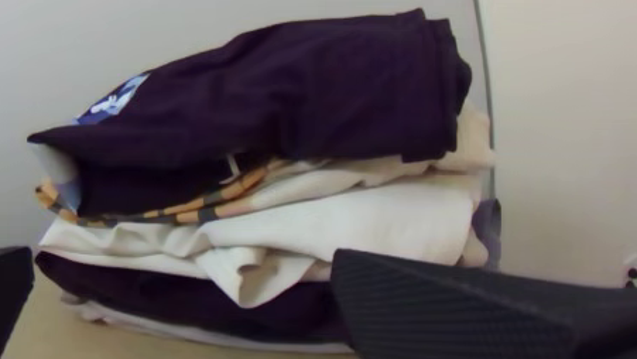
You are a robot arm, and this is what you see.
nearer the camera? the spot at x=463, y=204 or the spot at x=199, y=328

the spot at x=463, y=204

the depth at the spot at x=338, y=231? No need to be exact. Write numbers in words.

twenty-eight centimetres

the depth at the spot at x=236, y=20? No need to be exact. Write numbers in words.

sixty-four centimetres

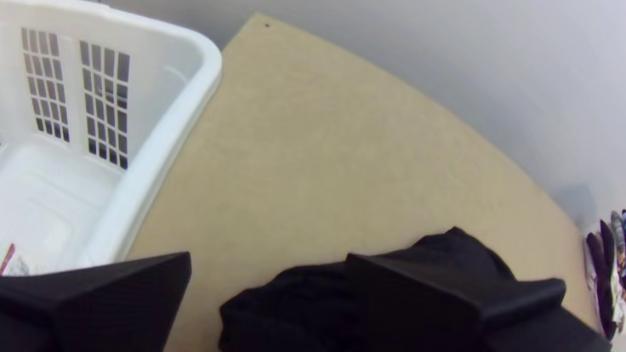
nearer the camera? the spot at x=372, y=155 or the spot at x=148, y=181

the spot at x=148, y=181

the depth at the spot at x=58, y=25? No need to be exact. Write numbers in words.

twenty-one centimetres

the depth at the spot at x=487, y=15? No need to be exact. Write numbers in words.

thirty-eight centimetres

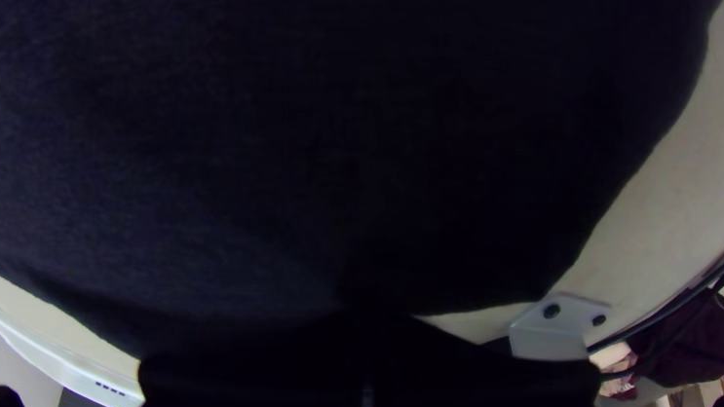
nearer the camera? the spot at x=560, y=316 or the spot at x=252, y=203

the spot at x=252, y=203

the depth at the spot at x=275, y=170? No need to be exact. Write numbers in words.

seven centimetres

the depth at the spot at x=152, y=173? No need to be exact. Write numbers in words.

seven centimetres

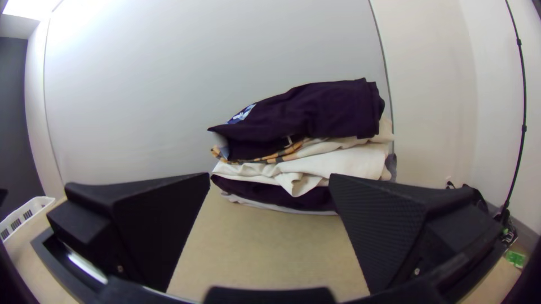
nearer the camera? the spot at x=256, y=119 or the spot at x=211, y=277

the spot at x=211, y=277

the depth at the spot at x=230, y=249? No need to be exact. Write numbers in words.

twenty-five centimetres

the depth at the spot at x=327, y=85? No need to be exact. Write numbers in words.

thirty-two centimetres

